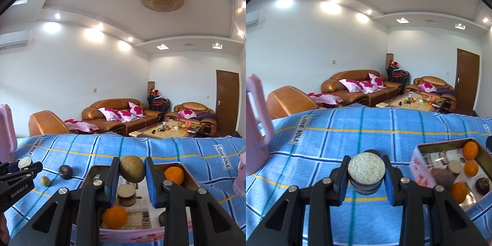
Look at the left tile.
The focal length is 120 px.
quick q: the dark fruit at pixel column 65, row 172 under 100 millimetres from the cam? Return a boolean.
False
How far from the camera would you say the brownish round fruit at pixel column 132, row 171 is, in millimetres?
Roughly 103 millimetres.
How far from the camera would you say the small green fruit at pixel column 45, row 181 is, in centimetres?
Around 20.0 centimetres.
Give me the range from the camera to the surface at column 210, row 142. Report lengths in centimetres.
28.8 centimetres or so.
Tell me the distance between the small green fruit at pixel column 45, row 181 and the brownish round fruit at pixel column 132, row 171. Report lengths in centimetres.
Around 23.1 centimetres, point to point.
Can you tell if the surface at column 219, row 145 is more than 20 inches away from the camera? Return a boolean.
False
